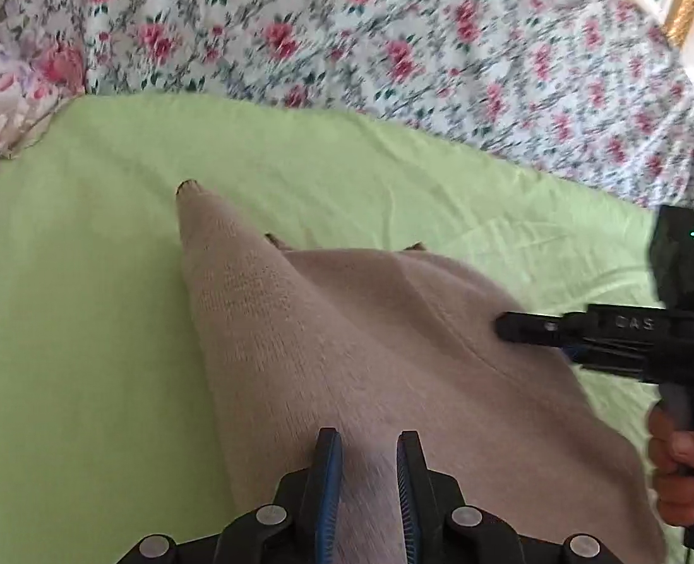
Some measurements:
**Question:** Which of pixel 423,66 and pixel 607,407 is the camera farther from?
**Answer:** The more distant is pixel 423,66.

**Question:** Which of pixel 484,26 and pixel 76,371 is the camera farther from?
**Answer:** The more distant is pixel 484,26.

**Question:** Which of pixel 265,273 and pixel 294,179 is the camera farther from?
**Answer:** The more distant is pixel 294,179.

